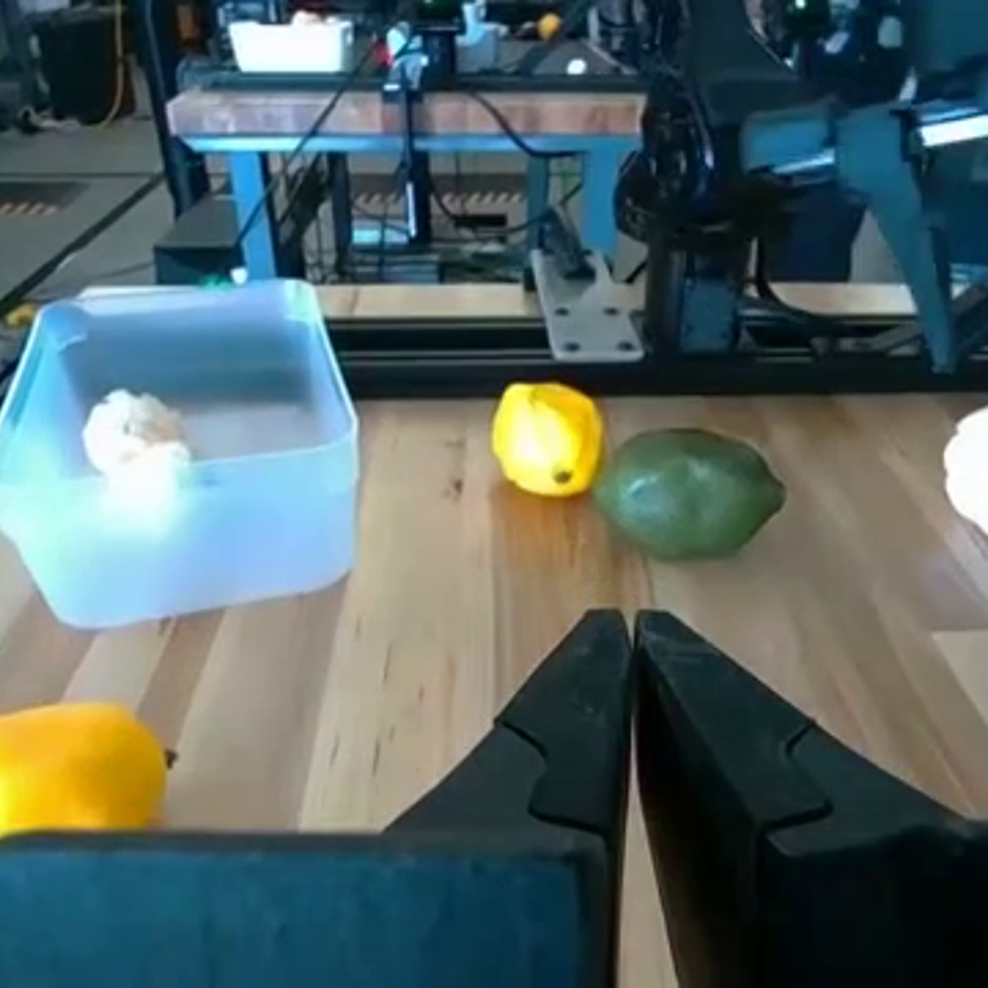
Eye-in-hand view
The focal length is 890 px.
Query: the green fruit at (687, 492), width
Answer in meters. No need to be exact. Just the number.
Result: 0.06
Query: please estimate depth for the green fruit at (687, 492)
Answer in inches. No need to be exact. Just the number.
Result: 14
